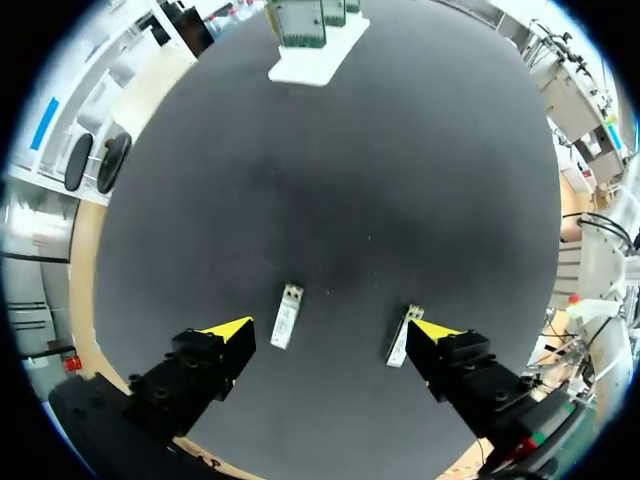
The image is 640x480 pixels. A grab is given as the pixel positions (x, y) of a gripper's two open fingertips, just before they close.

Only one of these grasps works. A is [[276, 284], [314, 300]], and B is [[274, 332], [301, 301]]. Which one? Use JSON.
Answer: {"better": "A", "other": "too_narrow"}

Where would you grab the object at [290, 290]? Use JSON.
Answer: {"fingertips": [[267, 309], [308, 324]]}

